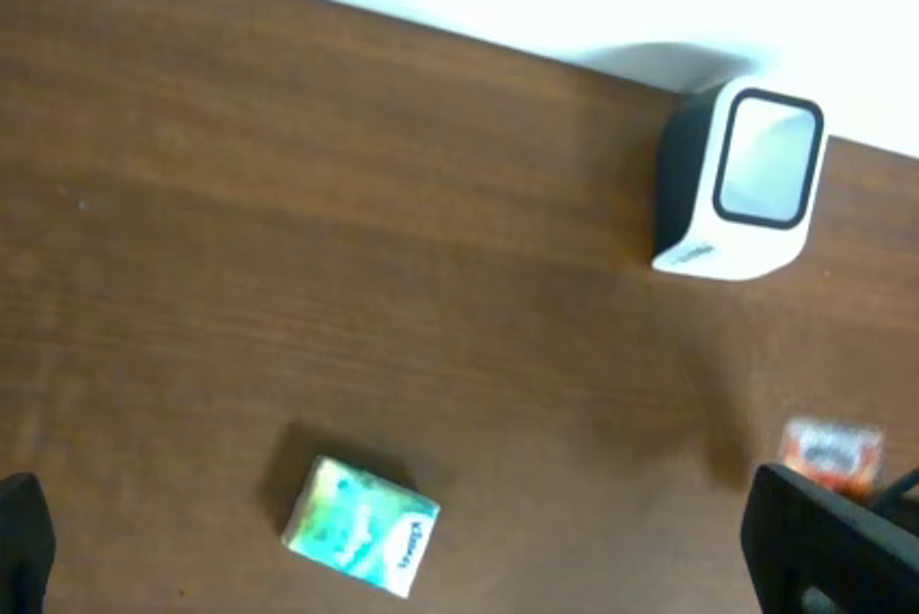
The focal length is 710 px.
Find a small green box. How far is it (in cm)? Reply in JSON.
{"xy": [360, 528], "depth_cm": 38.8}
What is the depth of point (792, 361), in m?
0.525
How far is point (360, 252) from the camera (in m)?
0.452
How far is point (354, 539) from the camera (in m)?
0.386
